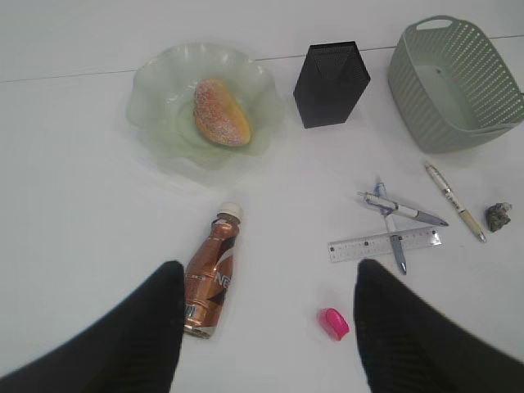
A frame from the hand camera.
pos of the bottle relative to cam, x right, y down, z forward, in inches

(-2.5, 4.0, 18.6)

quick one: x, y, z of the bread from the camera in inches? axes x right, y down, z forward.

(-2.3, -3.5, 22.0)

